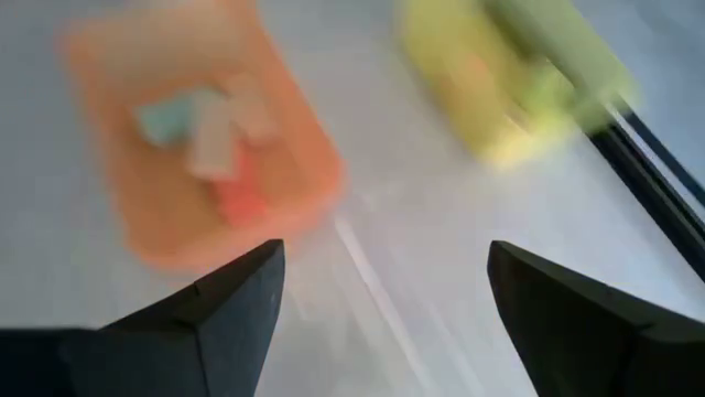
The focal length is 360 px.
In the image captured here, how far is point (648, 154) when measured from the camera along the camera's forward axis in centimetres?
32.8

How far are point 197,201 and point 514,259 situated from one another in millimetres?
236

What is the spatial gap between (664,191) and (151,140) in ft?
1.413

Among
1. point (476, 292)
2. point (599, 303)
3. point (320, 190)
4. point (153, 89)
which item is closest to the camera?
point (599, 303)

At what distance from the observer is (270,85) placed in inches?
10.73

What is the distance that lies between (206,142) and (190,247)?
0.250 ft

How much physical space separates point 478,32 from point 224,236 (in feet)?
1.032

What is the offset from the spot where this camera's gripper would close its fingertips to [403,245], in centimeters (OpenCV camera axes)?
(2.9, 1.6, 16.6)

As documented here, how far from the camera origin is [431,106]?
1.075 ft

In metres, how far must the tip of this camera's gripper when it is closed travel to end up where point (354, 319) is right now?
0.156

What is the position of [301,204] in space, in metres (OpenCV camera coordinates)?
(-0.032, 0.003, 0.223)

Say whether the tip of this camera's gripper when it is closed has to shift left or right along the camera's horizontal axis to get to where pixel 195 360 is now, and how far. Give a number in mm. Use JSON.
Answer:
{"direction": "left", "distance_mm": 36}

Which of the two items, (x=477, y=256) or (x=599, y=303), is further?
(x=477, y=256)

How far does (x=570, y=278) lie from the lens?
0.255 ft

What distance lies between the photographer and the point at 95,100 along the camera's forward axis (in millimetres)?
247

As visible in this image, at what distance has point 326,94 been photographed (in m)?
0.319

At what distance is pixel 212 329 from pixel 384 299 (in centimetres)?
20.8

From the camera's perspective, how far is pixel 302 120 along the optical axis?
0.809 feet

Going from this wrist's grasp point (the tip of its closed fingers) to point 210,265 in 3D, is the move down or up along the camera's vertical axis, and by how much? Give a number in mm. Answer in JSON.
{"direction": "down", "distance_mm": 27}

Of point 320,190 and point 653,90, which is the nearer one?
point 320,190

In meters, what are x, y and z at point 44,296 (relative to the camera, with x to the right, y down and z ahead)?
(-0.203, 0.063, 0.233)

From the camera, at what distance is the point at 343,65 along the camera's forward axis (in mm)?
333

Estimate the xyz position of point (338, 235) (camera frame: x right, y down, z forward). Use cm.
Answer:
(-1.1, 2.7, 27.2)

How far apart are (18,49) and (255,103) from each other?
0.209 meters

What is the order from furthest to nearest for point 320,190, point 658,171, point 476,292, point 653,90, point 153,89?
point 653,90, point 658,171, point 153,89, point 476,292, point 320,190

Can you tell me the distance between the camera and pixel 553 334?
78mm

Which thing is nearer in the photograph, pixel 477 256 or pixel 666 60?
pixel 477 256
